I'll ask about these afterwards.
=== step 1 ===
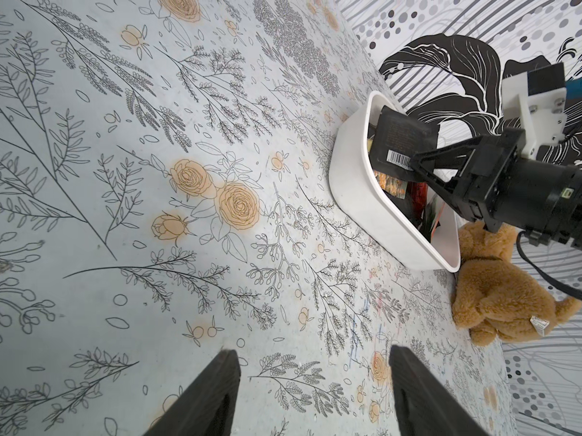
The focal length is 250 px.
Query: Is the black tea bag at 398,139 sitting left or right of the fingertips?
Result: Right
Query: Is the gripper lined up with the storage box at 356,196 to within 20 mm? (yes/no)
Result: No
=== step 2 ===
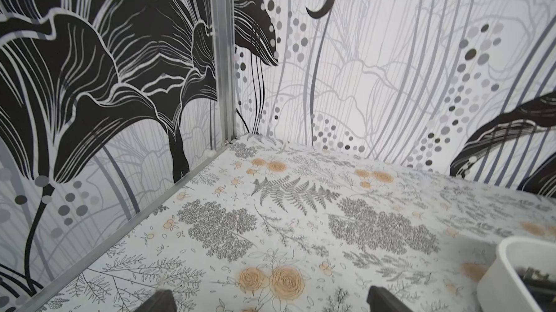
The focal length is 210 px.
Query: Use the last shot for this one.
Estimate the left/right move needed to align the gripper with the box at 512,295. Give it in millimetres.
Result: Right: 204 mm
